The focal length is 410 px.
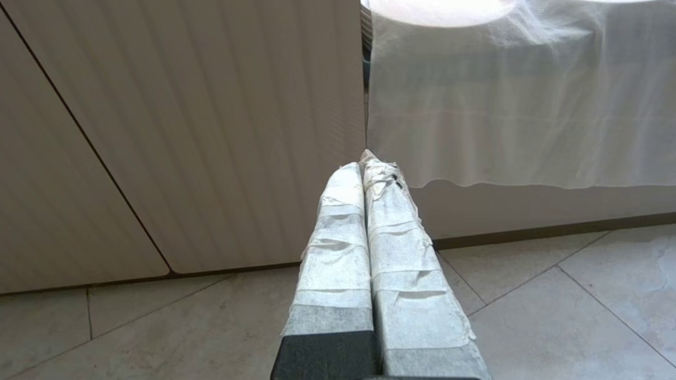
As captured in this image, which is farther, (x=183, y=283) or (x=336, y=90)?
(x=183, y=283)

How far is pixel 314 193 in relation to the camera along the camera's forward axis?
704 millimetres

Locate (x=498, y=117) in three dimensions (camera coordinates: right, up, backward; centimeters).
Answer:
(24.8, 11.1, -62.8)

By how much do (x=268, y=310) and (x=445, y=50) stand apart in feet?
1.90

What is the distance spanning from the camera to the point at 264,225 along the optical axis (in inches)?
29.64

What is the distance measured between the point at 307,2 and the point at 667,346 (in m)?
0.82

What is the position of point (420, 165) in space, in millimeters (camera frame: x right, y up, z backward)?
(138, 40, -678)

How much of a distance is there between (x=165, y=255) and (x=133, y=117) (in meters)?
0.32

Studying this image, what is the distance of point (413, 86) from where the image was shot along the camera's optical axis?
0.59m

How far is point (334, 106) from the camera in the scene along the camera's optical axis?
586 mm

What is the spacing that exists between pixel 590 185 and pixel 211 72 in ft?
2.19

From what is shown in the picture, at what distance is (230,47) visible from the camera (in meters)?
0.51

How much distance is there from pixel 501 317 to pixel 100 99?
755 millimetres

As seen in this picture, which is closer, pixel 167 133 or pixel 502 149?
pixel 167 133

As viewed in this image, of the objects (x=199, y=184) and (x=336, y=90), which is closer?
(x=336, y=90)

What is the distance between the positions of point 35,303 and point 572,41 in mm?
1133

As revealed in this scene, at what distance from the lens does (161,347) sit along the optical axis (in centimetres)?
77.8

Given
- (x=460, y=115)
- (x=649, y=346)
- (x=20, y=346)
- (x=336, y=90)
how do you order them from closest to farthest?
(x=336, y=90) < (x=460, y=115) < (x=649, y=346) < (x=20, y=346)

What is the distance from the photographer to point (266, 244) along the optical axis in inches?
31.17

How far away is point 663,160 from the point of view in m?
0.71

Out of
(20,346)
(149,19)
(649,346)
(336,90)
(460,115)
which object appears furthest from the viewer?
(20,346)

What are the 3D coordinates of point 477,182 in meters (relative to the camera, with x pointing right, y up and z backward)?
(0.245, 0.013, -0.716)

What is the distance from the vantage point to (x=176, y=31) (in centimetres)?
49.4
